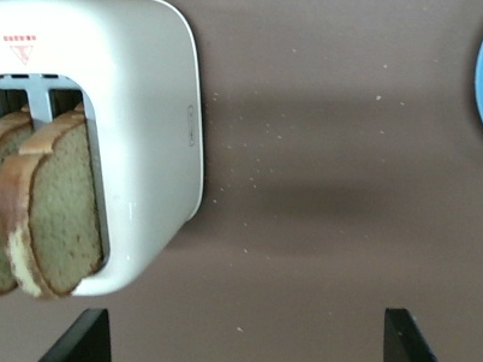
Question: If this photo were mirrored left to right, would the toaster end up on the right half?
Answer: yes

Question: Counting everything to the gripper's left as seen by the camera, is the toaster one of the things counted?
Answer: yes

